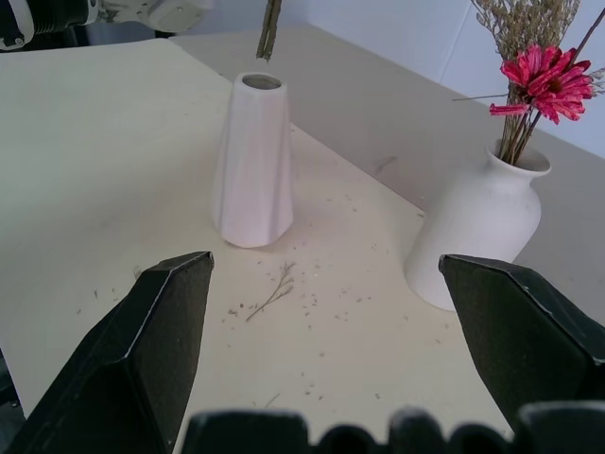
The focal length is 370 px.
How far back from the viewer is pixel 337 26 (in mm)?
883

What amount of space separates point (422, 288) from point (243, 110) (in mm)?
213

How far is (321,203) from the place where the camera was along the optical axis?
424mm

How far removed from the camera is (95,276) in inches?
11.94

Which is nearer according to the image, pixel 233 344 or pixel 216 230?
pixel 233 344

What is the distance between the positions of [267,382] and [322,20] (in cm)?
89.7

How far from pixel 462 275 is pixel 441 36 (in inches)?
30.23

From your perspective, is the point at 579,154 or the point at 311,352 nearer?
the point at 311,352

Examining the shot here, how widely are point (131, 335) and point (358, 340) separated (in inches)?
10.24

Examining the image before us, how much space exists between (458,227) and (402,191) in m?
0.185

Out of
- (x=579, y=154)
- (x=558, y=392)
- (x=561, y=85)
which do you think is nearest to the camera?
(x=558, y=392)

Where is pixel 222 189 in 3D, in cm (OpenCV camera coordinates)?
(-6.5, -3.1, 32.2)

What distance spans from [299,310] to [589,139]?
598mm

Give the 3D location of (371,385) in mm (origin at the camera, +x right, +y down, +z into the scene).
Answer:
(53, 116, 271)

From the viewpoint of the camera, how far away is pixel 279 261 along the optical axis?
348 millimetres

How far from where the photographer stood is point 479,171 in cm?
27.5

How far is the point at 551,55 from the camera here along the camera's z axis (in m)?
0.238

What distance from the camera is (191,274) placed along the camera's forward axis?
0.283 feet

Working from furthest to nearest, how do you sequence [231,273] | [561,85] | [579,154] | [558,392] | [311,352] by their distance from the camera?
[579,154] → [231,273] → [311,352] → [561,85] → [558,392]

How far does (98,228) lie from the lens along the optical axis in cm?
34.2

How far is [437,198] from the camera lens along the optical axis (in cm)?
31.1

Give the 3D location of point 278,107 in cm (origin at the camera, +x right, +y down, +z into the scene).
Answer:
(-1.5, -8.8, 27.8)

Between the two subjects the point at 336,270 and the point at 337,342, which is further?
the point at 336,270
